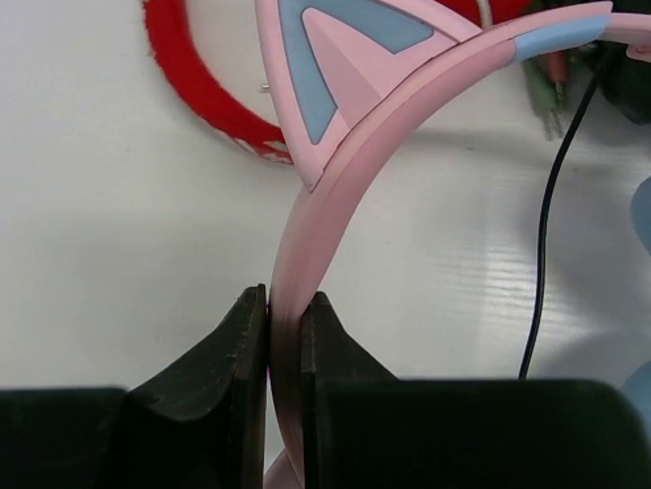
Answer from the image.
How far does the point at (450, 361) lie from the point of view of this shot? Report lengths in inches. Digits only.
10.0

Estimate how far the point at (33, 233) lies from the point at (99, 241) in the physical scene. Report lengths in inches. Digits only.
1.7

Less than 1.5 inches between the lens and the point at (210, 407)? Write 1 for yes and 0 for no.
0

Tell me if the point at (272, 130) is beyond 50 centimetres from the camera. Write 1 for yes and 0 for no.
0

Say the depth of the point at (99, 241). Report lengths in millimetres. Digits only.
286

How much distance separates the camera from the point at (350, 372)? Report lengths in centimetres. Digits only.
8.6

